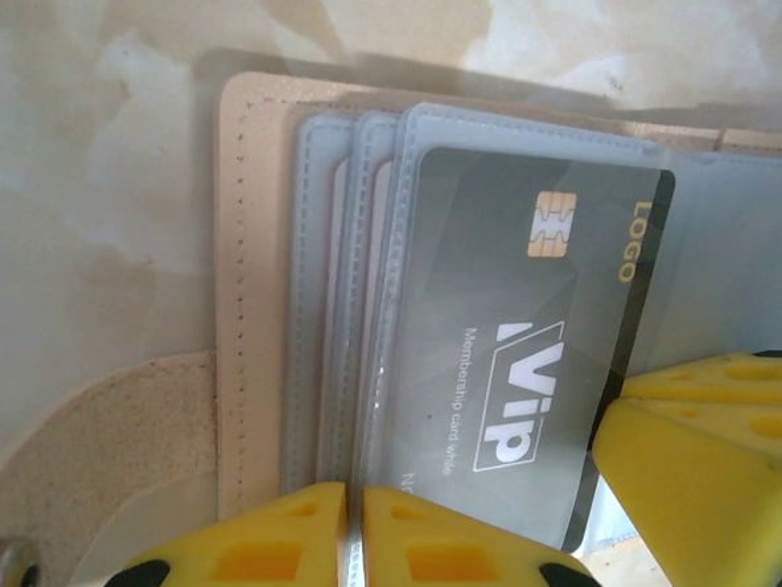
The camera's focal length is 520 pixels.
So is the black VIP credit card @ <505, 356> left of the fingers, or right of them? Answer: Right.
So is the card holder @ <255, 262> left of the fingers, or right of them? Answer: Left.
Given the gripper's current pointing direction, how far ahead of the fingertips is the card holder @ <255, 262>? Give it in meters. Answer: 0.006 meters.
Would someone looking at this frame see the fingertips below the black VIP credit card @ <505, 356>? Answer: Yes.
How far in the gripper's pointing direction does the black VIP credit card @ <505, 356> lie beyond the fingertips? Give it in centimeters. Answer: 1.1 centimeters.
